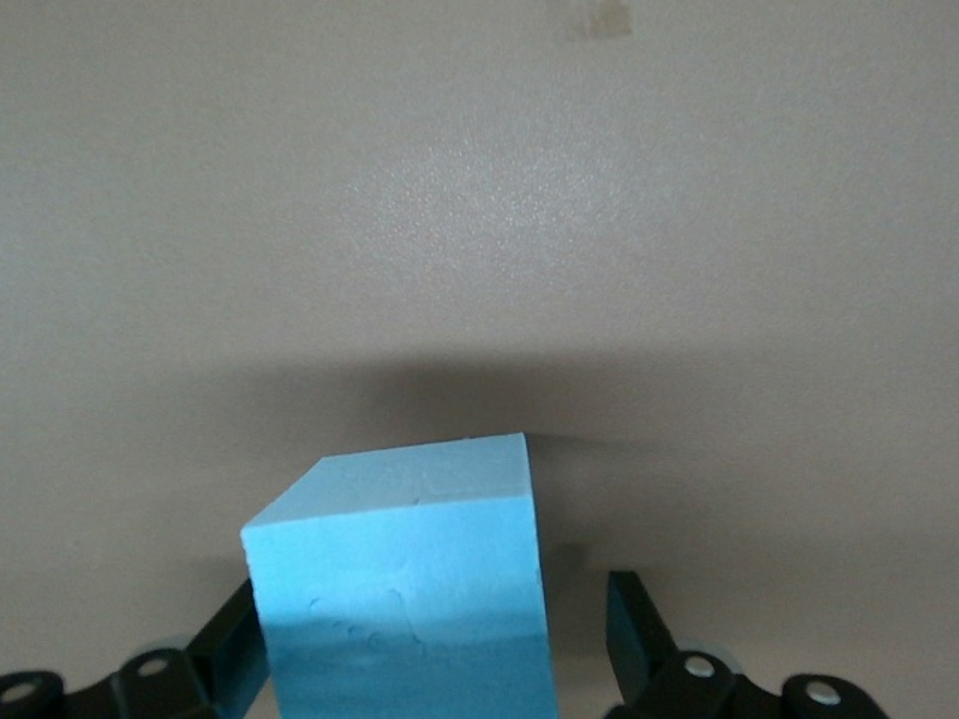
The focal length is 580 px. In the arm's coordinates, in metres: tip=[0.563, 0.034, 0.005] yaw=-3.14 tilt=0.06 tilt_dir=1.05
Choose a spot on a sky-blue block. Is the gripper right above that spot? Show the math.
Sky-blue block: pixel (394, 560)
Where the gripper would land: (447, 585)
Error right in the image ~ -0.006 m
Error up in the image ~ 0.028 m
Image right, in the arm's axes = (cos(yaw), sin(yaw)) = (cos(-3.14), sin(-3.14)) = (-1.000, -0.002)
Image up, in the arm's axes = (-sin(yaw), cos(yaw)) = (0.002, -1.000)
Move = error right * image right + error up * image up = -0.006 * (-1.000, -0.002) + 0.028 * (0.002, -1.000) = (0.006, -0.028) m
New position = tip + move = (0.563, 0.034) + (0.006, -0.028) = (0.569, 0.006) m
Distance to move = sqrt(0.006**2 + (-0.028)**2) = 0.029 m
Lined up (within 0.02 m)? 0.029 >= 0.02, so no
